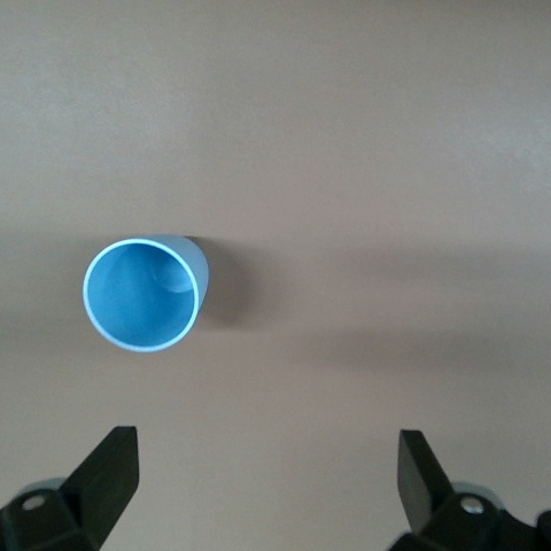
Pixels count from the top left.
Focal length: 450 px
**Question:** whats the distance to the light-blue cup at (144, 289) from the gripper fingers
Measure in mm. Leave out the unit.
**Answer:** 258

